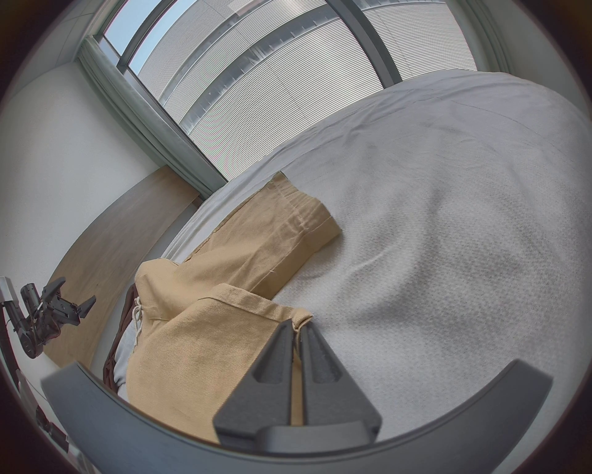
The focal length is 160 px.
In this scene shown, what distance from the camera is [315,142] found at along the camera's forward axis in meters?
0.366

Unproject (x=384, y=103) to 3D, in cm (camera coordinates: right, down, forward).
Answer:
(23.7, -35.7, 31.4)

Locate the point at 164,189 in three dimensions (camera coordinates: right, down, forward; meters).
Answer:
(-0.979, -0.356, 0.954)

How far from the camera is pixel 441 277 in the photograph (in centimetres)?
5.4

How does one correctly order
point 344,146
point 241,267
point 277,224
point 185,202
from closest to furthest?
point 241,267 → point 277,224 → point 344,146 → point 185,202

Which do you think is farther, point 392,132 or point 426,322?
point 392,132

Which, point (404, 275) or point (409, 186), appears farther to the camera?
point (409, 186)

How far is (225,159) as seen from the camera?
1.107 meters

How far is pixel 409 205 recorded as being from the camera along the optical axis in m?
0.089

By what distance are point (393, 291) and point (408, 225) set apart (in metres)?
0.041

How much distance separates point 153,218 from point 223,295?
116.9cm

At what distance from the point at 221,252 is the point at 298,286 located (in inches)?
5.40

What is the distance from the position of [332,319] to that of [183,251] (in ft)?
1.727

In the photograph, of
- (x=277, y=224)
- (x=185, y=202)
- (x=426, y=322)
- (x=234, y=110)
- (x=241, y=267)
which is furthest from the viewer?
(x=185, y=202)

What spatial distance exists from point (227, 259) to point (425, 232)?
0.547 ft

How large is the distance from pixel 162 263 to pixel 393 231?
41.3 cm

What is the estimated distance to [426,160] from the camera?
0.103 m

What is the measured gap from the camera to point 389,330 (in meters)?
0.056

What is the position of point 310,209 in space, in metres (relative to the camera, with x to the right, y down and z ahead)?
(0.011, -0.020, 0.114)

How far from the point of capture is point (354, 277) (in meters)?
0.083

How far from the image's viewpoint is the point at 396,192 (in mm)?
103

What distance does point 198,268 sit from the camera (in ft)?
0.618

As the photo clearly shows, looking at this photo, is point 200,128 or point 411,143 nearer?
point 411,143
